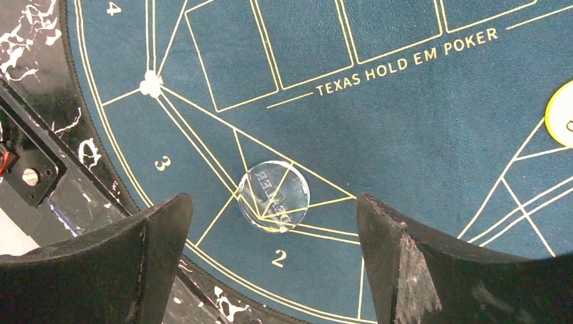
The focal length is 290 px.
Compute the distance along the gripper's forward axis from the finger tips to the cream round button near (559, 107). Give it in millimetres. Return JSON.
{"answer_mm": 72}

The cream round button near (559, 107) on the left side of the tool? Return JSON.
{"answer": false}

